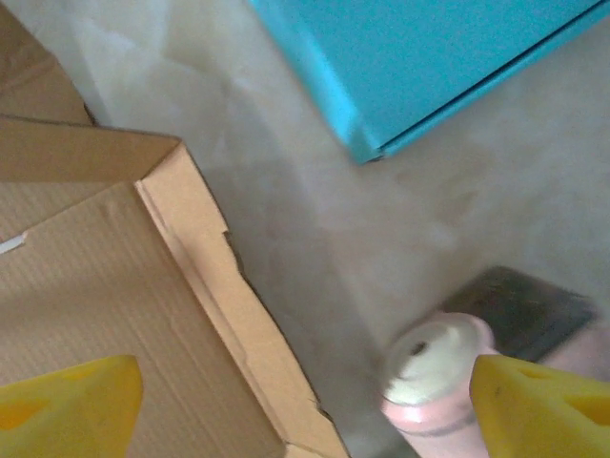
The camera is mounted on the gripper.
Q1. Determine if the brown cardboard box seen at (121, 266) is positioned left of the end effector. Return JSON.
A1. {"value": true}

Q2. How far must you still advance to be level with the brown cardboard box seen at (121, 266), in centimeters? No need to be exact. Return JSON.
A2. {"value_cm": 8}

